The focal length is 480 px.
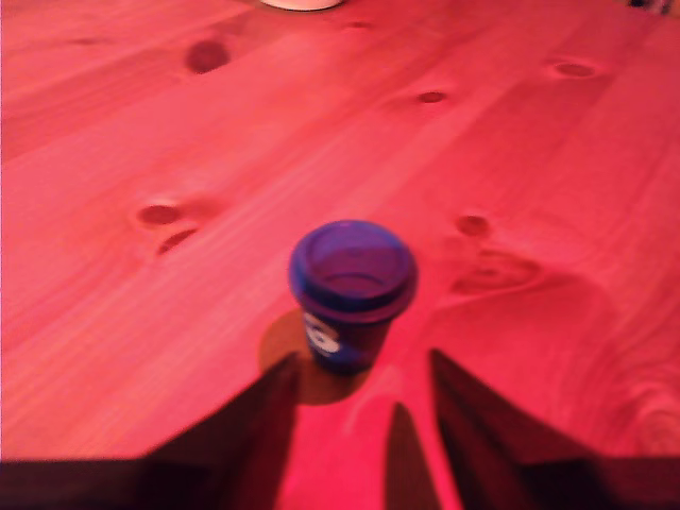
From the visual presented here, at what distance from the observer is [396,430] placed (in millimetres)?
141

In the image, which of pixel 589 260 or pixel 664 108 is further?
pixel 664 108

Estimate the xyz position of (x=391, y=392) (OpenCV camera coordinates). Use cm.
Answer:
(1.6, 4.2, 14.9)

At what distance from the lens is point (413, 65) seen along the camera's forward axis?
0.300 m

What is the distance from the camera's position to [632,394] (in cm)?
15.5

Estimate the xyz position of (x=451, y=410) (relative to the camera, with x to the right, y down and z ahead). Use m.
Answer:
(0.025, 0.034, 0.107)

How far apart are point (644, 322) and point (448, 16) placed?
272 millimetres

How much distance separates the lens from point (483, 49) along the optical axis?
1.059ft

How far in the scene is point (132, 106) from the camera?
9.67 inches

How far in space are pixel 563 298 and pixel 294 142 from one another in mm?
138

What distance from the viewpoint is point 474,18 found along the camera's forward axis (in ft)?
1.173

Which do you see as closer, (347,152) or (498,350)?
(498,350)

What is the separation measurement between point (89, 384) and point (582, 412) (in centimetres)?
14.9

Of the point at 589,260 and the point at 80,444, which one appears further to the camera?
the point at 589,260

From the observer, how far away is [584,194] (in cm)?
22.4

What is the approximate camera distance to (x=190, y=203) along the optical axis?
0.200 meters

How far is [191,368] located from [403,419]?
2.60 inches

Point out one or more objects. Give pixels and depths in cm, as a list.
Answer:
- capsule [351, 289]: 11.9 cm
